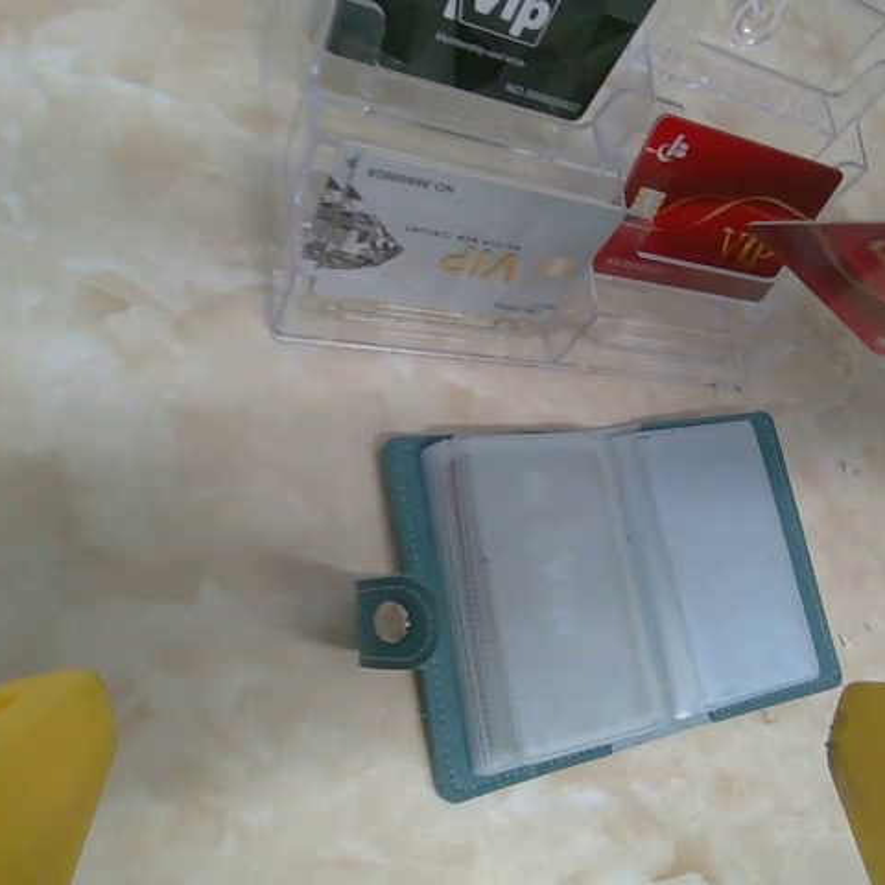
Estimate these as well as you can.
**Which horizontal direction in the frame leads the red card at (x=703, y=183) to the white VIP card at (x=408, y=231)?**
Left.

**Imagine someone sliding the teal card holder at (x=428, y=649) over to the red card at (x=703, y=183). Right or left, in the image?**
Right.

**Does the gripper have to shift right to be in line with the black card at (x=542, y=56), which stays put? Write 1 for yes and 0 for no.**
1

**If the teal card holder at (x=428, y=649) were slid to the red card at (x=703, y=183), which way would it move in the image, down or up?**
Up.

